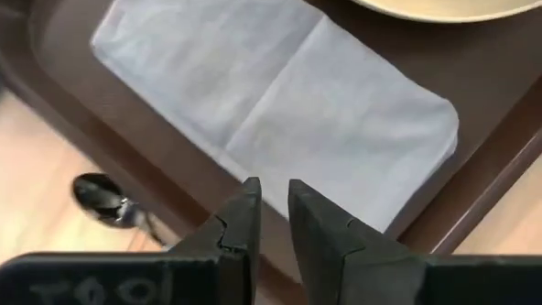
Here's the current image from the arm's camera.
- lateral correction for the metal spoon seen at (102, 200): left 113 mm
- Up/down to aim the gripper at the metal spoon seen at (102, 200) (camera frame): down
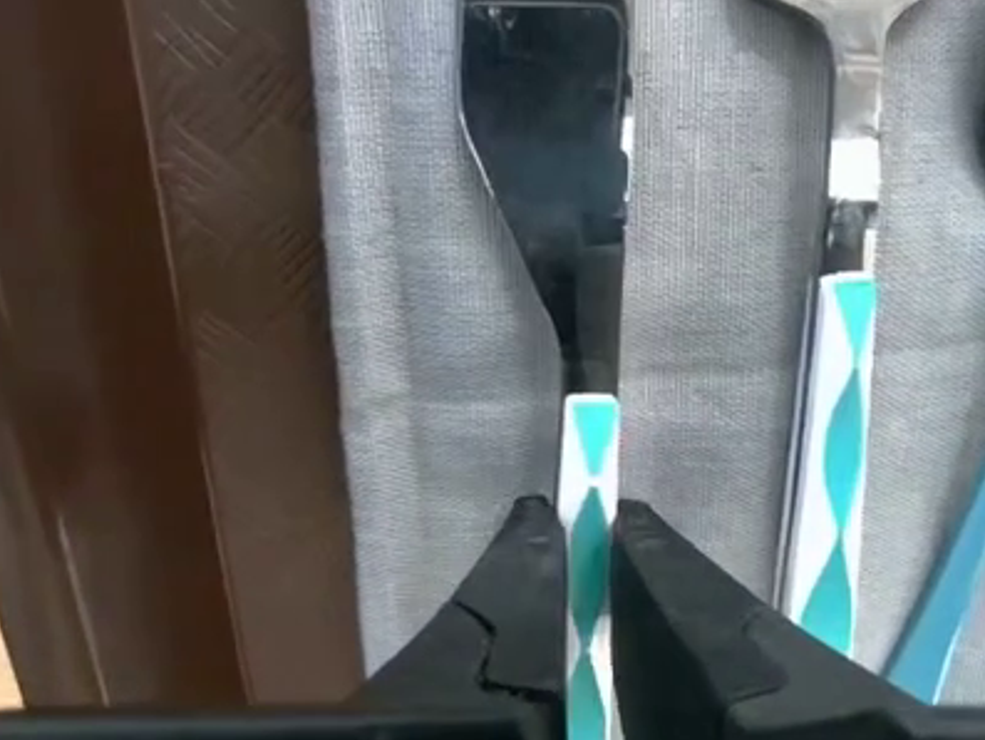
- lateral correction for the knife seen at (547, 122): left 7 mm
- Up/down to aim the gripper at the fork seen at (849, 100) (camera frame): up
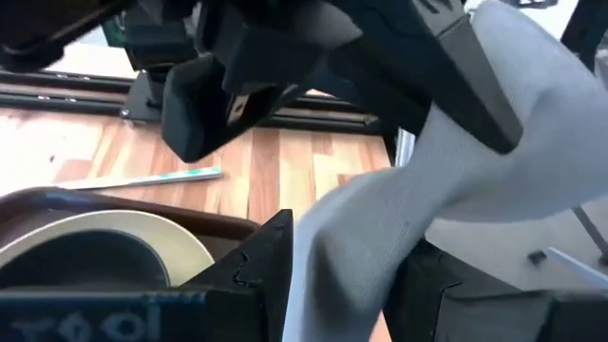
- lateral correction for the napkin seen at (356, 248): right 4 mm
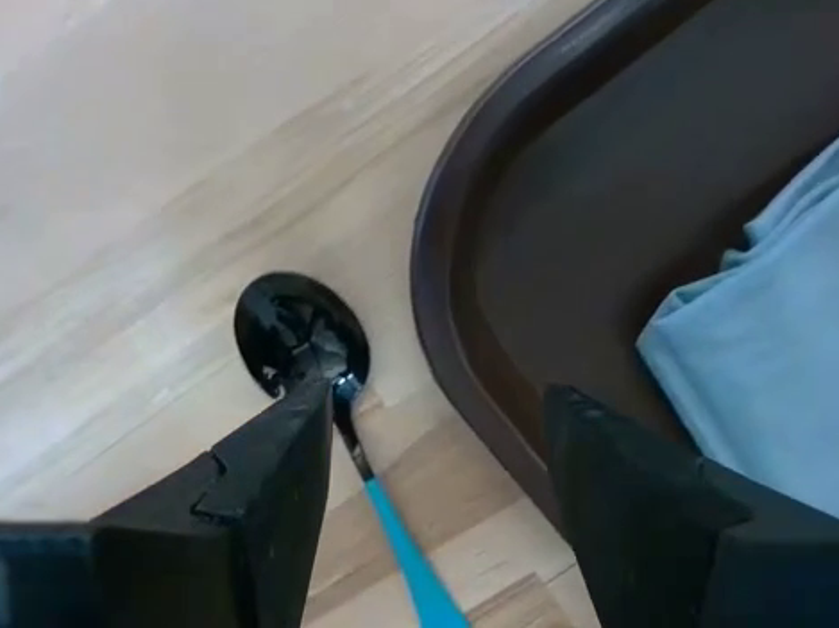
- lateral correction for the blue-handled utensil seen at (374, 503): left 17 mm
